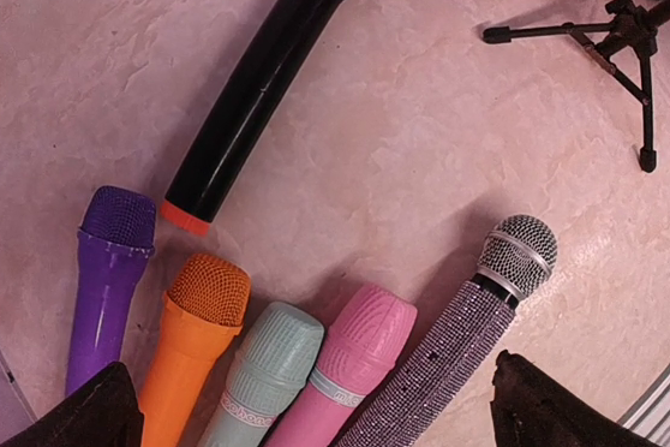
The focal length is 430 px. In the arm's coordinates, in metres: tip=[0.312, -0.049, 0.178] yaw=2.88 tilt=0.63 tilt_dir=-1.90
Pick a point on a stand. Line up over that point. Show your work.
Stand: pixel (633, 27)
Going straight down, the gripper lands at: (302, 308)
Gap right in the picture ≈ 0.262 m
Gap up in the picture ≈ 0.187 m
Picture right, in the arm's axes = (cos(yaw), sin(yaw)) = (cos(2.88), sin(2.88)) = (-0.966, 0.259)
Picture up, in the arm's axes = (-sin(yaw), cos(yaw)) = (-0.259, -0.966)
Move = gap right × picture right + gap up × picture up = 0.262 × (-0.966, 0.259) + 0.187 × (-0.259, -0.966) = (-0.302, -0.113) m
Goal = tip + move = (0.312, -0.049) + (-0.302, -0.113) = (0.010, -0.162) m
Length of the move = √((-0.302)² + (-0.113)²) = 0.322 m
Lined up to begin with (within 0.02 m)? 0.322 ≥ 0.02, so no
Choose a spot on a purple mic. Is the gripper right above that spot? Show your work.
Purple mic: pixel (518, 257)
Going straight down, the gripper lands at: (302, 308)
Gap right in the picture ≈ 0.128 m
Gap up in the picture ≈ 0.024 m
Picture right, in the arm's axes = (cos(yaw), sin(yaw)) = (cos(2.88), sin(2.88)) = (-0.966, 0.259)
Picture up, in the arm's axes = (-sin(yaw), cos(yaw)) = (-0.259, -0.966)
Move = gap right × picture right + gap up × picture up = 0.128 × (-0.966, 0.259) + 0.024 × (-0.259, -0.966) = (-0.130, 0.010) m
Goal = tip + move = (0.312, -0.049) + (-0.130, 0.010) = (0.182, -0.039) m
Length of the move = √((-0.130)² + 0.010²) = 0.130 m
Lined up (within 0.02 m)? 0.130 ≥ 0.02, so no
